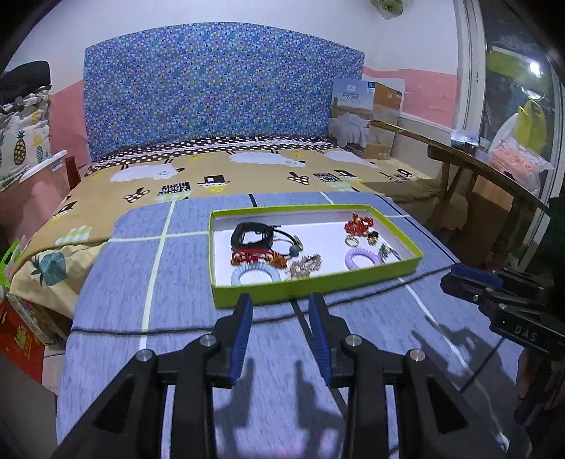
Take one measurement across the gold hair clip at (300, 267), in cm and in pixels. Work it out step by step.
True size ≈ 4.2 cm
Endpoints: (289, 270), (321, 264)
Size in the image = √((321 - 289)² + (270 - 264)²) = 33 px
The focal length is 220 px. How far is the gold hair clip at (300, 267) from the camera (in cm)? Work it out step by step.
Distance from the camera = focal length · true size / size in the image = 220 · 4.2 / 33 = 28.0 cm
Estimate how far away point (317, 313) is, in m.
0.10
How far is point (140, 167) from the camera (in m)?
0.81
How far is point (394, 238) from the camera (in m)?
0.32
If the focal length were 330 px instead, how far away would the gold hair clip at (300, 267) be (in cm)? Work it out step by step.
Distance from the camera = focal length · true size / size in the image = 330 · 4.2 / 33 = 42.0 cm
